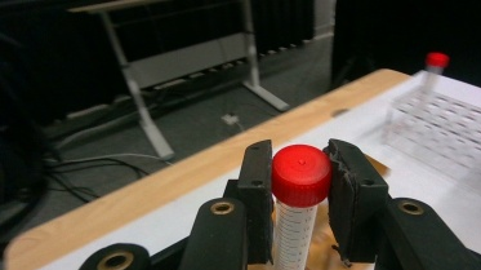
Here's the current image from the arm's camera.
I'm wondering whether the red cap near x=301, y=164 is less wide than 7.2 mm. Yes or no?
no

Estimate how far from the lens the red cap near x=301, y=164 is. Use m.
0.084 m

